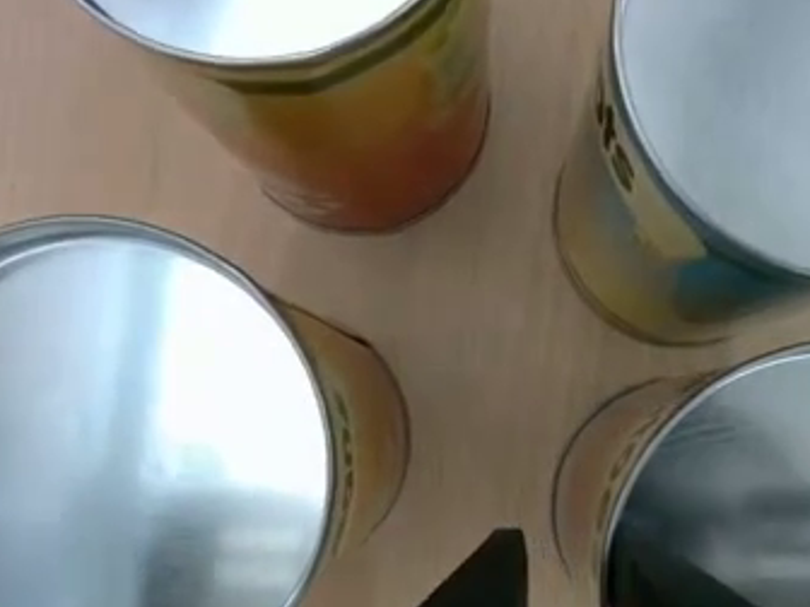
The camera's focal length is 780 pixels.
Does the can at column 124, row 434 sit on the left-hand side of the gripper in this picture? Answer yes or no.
yes
